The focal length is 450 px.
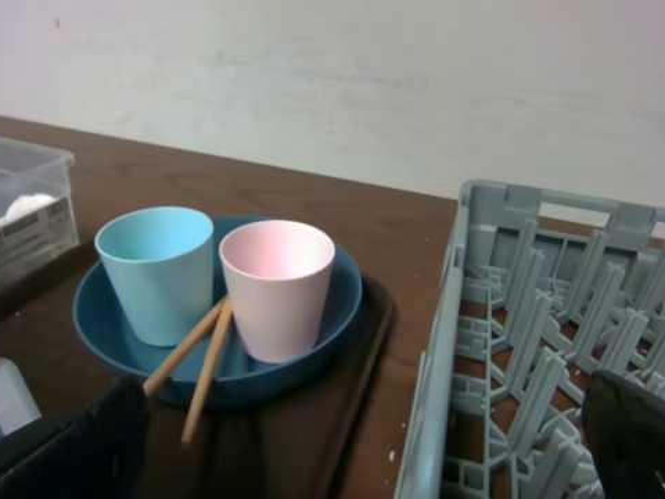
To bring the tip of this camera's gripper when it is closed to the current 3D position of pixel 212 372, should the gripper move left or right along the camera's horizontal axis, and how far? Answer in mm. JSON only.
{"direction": "left", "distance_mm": 74}

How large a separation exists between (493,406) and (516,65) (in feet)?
1.27

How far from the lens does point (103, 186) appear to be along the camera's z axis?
22.95 inches

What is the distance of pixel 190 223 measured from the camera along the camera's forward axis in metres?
0.34

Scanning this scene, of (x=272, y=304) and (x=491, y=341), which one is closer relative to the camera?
(x=272, y=304)

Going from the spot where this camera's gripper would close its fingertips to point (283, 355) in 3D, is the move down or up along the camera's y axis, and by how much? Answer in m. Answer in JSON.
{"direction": "down", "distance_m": 0.037}

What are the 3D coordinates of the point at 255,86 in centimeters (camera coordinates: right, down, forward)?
(-10.4, -22.3, 61.9)

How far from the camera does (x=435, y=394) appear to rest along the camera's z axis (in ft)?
0.58

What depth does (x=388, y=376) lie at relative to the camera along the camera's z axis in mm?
325

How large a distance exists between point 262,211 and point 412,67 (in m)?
0.25

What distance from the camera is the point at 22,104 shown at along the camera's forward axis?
30.97 inches

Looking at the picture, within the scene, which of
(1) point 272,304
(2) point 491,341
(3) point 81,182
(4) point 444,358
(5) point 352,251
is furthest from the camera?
(3) point 81,182

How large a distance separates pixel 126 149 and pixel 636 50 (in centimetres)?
68.2

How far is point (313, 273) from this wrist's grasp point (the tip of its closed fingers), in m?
0.18

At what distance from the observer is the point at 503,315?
15.02 inches

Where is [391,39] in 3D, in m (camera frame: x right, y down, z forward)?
(0.071, -0.250, 0.530)

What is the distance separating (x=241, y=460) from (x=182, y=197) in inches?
14.95

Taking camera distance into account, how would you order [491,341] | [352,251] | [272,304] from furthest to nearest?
1. [352,251]
2. [491,341]
3. [272,304]

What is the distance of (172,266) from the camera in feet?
0.94

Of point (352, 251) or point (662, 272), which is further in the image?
point (352, 251)

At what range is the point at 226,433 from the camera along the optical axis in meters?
0.28

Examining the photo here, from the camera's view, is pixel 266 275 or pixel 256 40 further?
pixel 256 40

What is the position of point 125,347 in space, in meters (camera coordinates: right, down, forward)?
(-0.145, 0.069, 0.323)

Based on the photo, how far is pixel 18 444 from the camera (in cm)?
6.6

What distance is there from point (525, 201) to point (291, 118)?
0.36m

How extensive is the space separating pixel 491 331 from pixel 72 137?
0.70 meters

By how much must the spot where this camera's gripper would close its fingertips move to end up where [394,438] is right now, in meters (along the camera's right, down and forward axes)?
(0.034, 0.084, 0.184)
